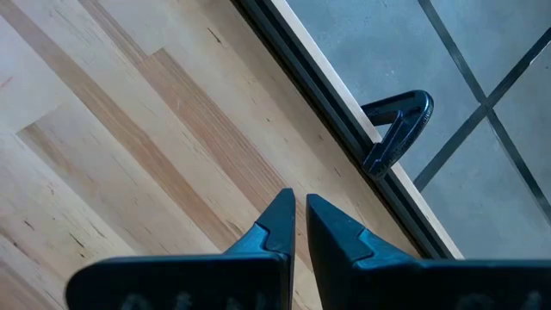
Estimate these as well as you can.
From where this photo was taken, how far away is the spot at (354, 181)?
Maybe 27.1 centimeters.
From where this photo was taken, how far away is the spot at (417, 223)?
Maybe 27.9 centimeters.
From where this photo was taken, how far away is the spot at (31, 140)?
Maybe 18.7 centimeters.
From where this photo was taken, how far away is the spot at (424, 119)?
Maybe 24.3 centimeters.
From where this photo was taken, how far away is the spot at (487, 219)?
Maybe 157.3 centimeters.
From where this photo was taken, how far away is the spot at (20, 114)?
Maybe 18.5 centimeters.
